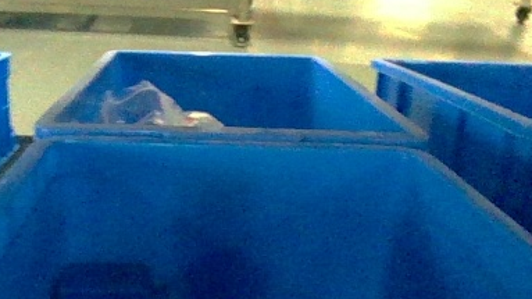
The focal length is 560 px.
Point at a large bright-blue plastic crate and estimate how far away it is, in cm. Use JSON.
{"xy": [306, 107], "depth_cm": 87.5}
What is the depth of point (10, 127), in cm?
90.1
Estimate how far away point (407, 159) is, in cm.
45.0
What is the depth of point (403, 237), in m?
0.45
